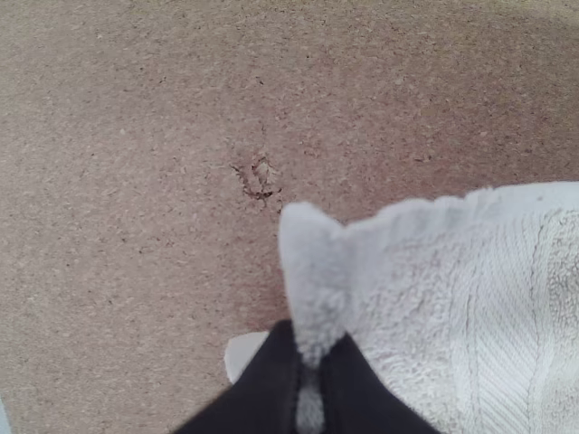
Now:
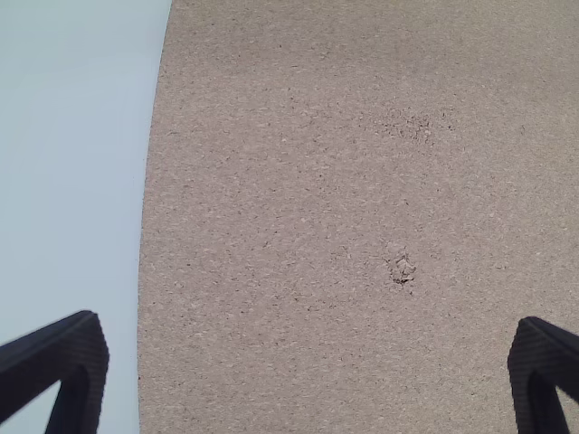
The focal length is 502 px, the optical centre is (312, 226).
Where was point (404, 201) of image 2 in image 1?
[257, 79]
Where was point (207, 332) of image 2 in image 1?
[38, 295]
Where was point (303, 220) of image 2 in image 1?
[123, 131]
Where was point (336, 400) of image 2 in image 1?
[197, 373]
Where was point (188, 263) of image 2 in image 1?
[11, 213]
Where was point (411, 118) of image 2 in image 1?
out of view
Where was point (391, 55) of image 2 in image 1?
out of view
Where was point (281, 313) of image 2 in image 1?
[109, 260]
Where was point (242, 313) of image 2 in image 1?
[67, 266]
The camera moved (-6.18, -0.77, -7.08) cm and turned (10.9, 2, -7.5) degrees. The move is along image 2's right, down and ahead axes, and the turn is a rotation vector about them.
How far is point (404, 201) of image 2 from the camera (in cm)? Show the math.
Match in image 1: (257, 79)
Lens distortion: too large to triangulate
Depth by eye ≈ 23.0 cm
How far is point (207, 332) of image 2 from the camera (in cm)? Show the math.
Match in image 1: (38, 295)
Lens distortion: too large to triangulate
Depth by eye ≈ 21.3 cm
